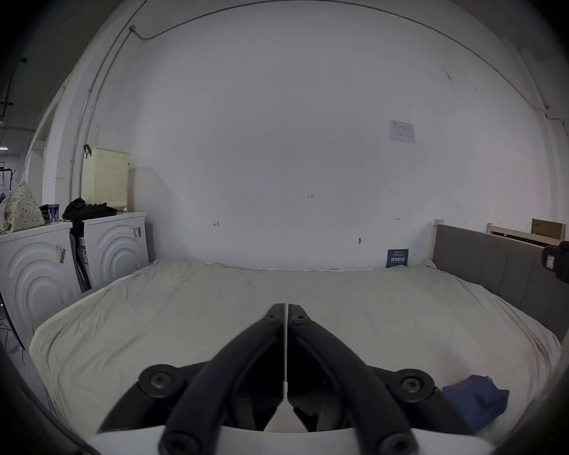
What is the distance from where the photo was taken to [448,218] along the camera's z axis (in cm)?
105.8

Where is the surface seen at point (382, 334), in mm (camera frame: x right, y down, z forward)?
(315, 350, 473)

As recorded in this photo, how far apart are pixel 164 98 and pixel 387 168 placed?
190.3 centimetres

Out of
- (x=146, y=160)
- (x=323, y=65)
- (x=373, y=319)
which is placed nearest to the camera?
(x=373, y=319)

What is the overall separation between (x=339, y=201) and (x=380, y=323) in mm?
785

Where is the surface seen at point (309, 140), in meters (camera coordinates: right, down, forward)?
(0.158, -0.566, 1.091)

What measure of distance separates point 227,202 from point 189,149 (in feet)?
1.705

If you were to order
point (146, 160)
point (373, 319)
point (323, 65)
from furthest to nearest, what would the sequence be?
point (146, 160) → point (323, 65) → point (373, 319)

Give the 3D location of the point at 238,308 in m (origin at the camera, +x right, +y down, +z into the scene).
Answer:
(-0.178, 0.312, 0.645)

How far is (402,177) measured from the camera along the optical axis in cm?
106.8

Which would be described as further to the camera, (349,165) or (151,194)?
(151,194)

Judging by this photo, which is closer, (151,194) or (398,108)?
(398,108)

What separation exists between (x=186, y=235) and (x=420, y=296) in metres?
1.510

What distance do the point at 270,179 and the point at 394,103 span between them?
1.104 m

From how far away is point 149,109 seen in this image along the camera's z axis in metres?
1.151

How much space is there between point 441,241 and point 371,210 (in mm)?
557

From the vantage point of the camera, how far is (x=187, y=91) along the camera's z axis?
3.596 feet

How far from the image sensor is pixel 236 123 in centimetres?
110.9

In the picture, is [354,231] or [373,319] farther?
[354,231]

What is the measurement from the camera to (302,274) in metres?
1.027

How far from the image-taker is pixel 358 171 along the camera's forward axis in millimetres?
1093

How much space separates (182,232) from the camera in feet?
4.119

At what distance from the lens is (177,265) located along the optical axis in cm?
103.6
